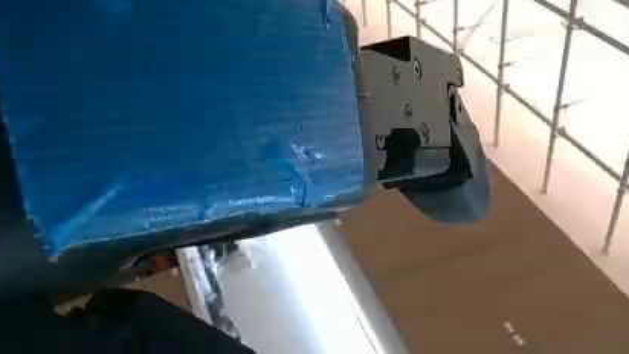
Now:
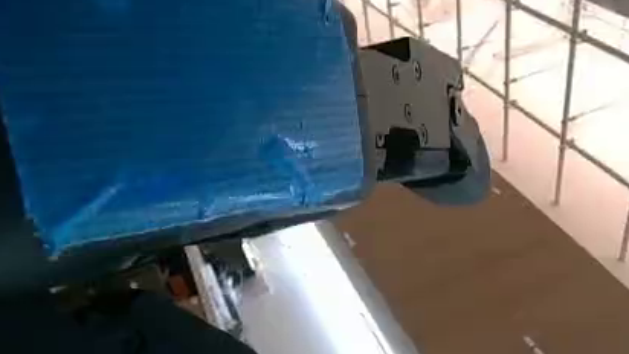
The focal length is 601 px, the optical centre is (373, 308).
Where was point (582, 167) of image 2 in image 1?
[572, 156]
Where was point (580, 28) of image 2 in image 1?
[578, 14]
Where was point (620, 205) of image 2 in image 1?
[607, 196]
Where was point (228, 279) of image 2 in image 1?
[210, 252]
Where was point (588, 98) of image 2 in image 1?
[581, 87]
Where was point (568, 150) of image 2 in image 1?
[559, 138]
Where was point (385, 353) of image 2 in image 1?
[365, 333]
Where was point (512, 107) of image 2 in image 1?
[505, 91]
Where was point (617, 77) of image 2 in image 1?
[611, 66]
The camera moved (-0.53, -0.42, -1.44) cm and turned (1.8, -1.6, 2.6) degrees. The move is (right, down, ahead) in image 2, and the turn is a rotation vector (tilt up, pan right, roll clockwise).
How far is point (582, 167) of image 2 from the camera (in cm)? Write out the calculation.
In image 1: (572, 156)
Lens distortion: small
Without the rotation = (572, 156) rotated by (-1.8, 1.6, -2.6) degrees = (582, 165)
Shift in y = 165 - 167 = -2 px, too small to triangulate
Depth ≈ 308.5 cm
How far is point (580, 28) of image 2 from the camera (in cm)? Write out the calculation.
In image 1: (578, 14)
Lens distortion: small
Without the rotation = (578, 14) rotated by (-1.8, 1.6, -2.6) degrees = (581, 25)
Shift in y = 25 - 28 = -3 px, too small to triangulate
Depth ≈ 289.6 cm
